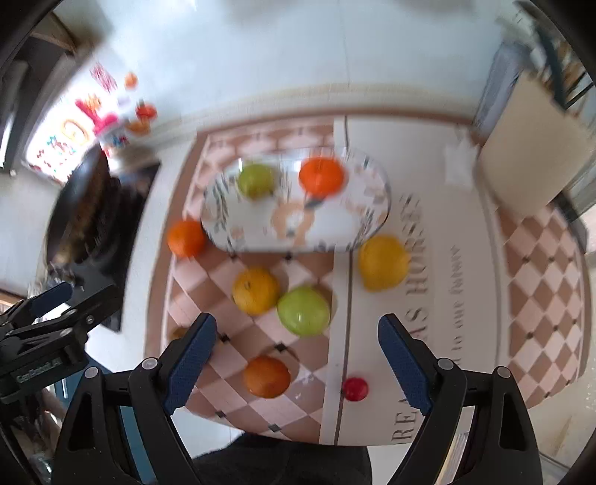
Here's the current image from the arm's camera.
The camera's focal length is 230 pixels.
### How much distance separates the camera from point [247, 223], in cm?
Roughly 33.3 cm.

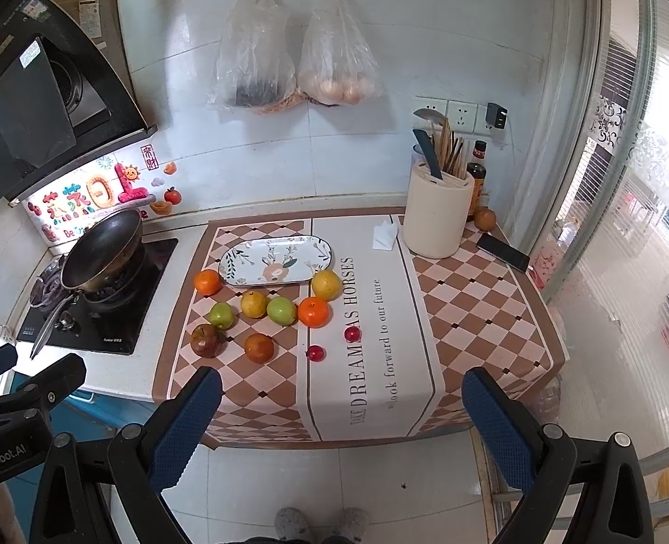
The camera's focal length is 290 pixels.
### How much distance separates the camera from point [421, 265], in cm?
Roughly 67.9 cm.

